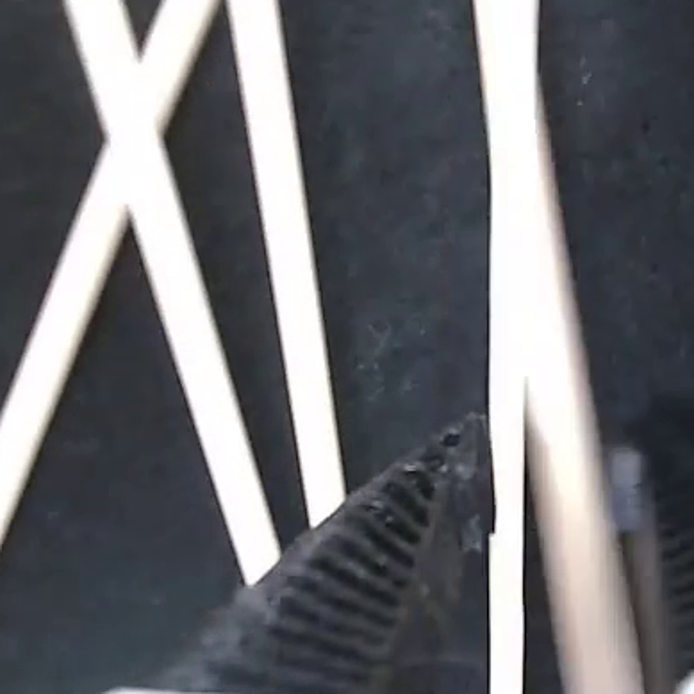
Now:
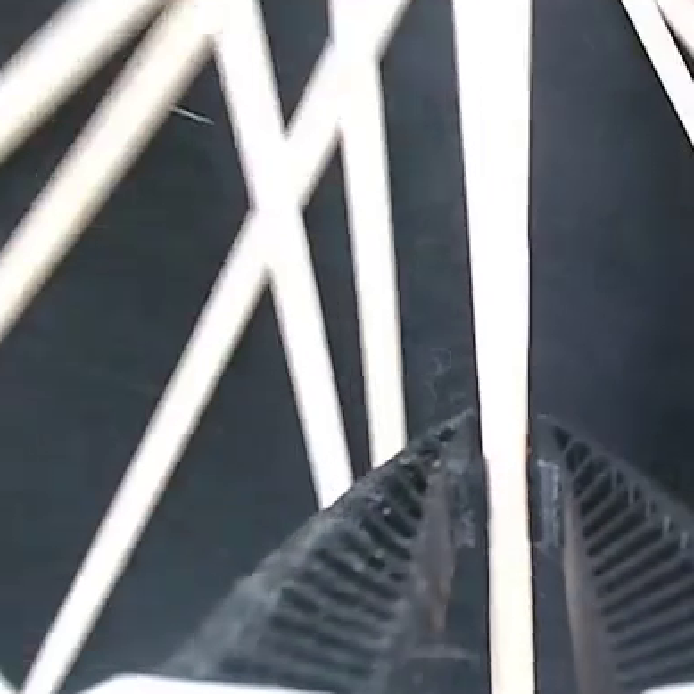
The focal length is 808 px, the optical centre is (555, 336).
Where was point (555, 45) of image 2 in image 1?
out of view
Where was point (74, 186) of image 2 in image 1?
out of view
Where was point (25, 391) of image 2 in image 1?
out of view
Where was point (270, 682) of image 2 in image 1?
on the gripper
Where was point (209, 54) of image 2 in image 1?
out of view
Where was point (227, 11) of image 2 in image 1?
out of view
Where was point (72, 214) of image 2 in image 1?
out of view
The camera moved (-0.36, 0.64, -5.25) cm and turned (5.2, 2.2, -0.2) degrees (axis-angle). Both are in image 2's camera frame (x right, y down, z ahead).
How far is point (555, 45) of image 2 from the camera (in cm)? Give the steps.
Match in image 1: out of view, so can't triangulate
Estimated depth ≈ 17.4 cm
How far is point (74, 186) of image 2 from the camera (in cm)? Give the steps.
Match in image 1: out of view, so can't triangulate
Estimated depth ≈ 16.9 cm
